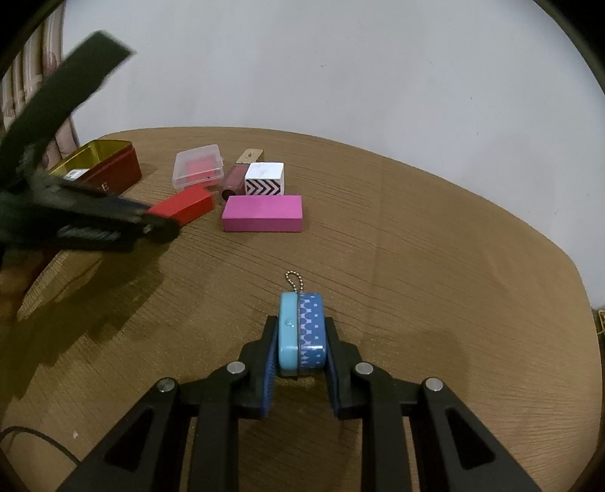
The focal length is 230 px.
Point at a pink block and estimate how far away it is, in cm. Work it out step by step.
Pixel: (246, 212)
Endpoints: (222, 213), (301, 213)
Span in pixels = 301 - 222 = 79 px
Physical span ≈ 6.1 cm
Depth = focal length · physical span / span in pixels = 230 · 6.1 / 79 = 17.8 cm
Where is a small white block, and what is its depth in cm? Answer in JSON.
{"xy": [263, 176], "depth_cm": 17.9}
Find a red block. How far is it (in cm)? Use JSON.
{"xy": [190, 204], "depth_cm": 17.6}
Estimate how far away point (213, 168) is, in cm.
20.2
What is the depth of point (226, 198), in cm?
19.6
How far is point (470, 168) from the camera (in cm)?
26.0
